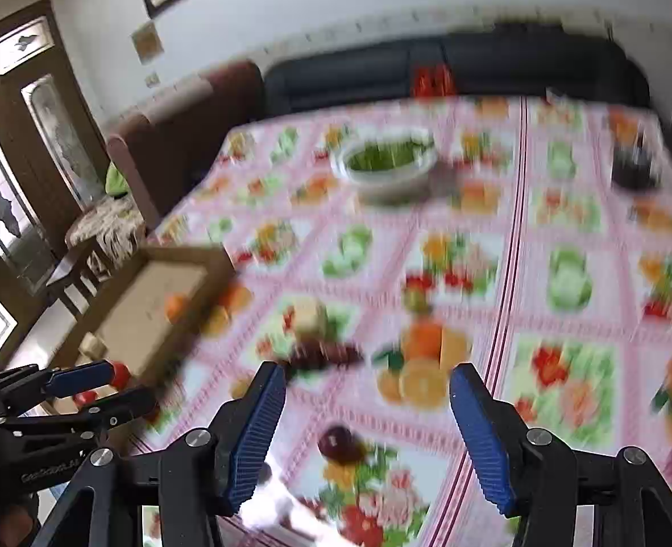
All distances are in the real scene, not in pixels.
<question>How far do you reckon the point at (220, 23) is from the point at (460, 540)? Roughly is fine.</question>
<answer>Estimated: 96 in.</answer>
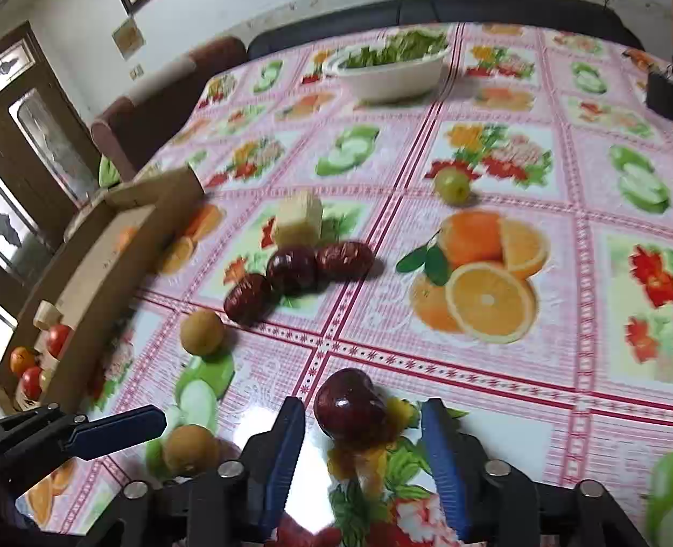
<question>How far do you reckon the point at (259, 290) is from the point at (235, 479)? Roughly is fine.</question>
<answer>Estimated: 5 in.</answer>
